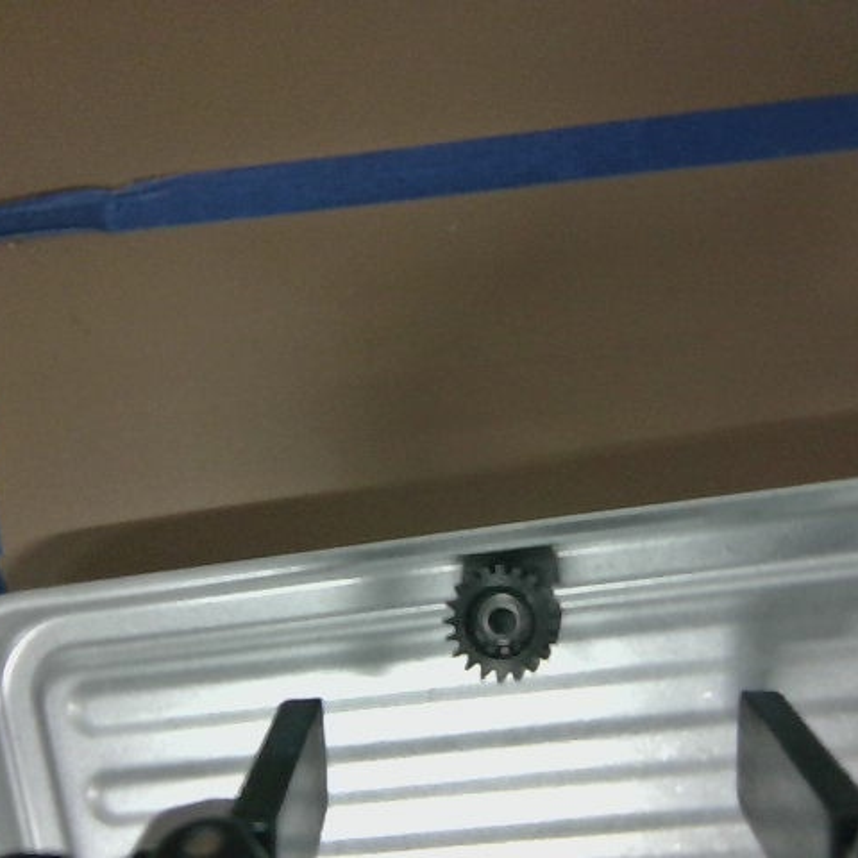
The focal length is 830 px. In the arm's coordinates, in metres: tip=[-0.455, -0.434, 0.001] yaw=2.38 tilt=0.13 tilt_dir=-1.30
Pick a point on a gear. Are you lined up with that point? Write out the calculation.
Gear: at (504, 617)
Where the gripper would land: (528, 717)
Offset right in the picture ≈ -0.004 m
Offset up in the picture ≈ 0.022 m
Picture right, in the arm's axes = (cos(yaw), sin(yaw)) = (cos(2.38), sin(2.38)) = (-0.724, 0.690)
Picture up, in the arm's axes = (-sin(yaw), cos(yaw)) = (-0.690, -0.724)
Move = offset right × picture right + offset up × picture up = -0.004 × (-0.724, 0.690) + 0.022 × (-0.690, -0.724) = (-0.012, -0.019) m
Target = tip + move = (-0.455, -0.434) + (-0.012, -0.019) = (-0.467, -0.453) m
Length of the move = √((-0.012)² + (-0.019)²) = 0.022 m
Lined up (within 0.02 m)? 0.022 ≥ 0.02, so no
